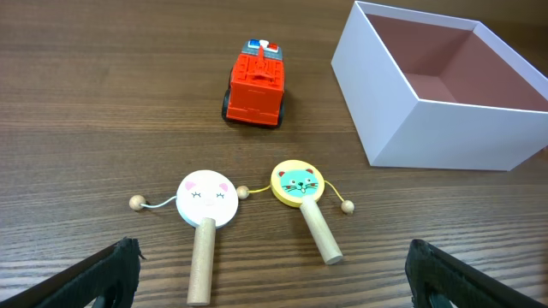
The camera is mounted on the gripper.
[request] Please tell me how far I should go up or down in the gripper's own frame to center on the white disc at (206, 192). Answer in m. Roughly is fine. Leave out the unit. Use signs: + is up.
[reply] -0.05
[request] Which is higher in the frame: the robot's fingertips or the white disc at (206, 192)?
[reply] the white disc at (206, 192)
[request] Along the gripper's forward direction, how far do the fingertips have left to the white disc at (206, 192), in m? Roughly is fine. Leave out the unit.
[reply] 0.12
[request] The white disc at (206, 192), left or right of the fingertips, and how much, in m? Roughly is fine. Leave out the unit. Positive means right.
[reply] -0.05
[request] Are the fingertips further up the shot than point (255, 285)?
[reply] yes
